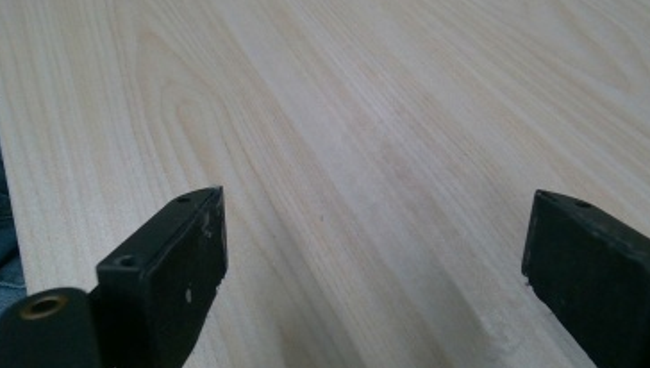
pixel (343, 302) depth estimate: 12.5 cm
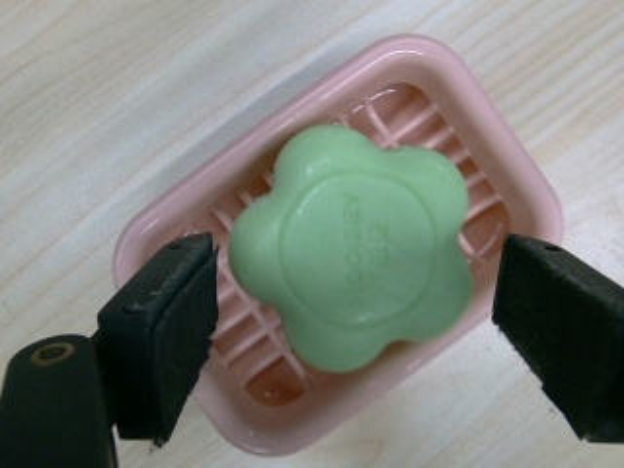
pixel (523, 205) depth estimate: 12.2 cm
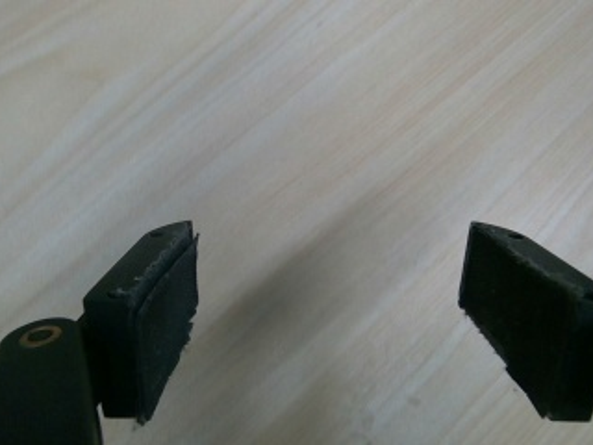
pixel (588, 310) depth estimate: 6.6 cm
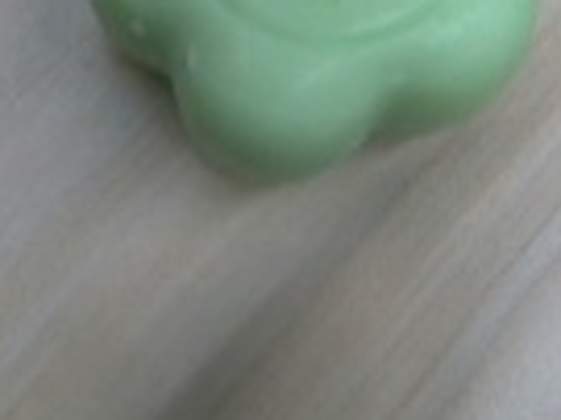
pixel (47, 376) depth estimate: 14.4 cm
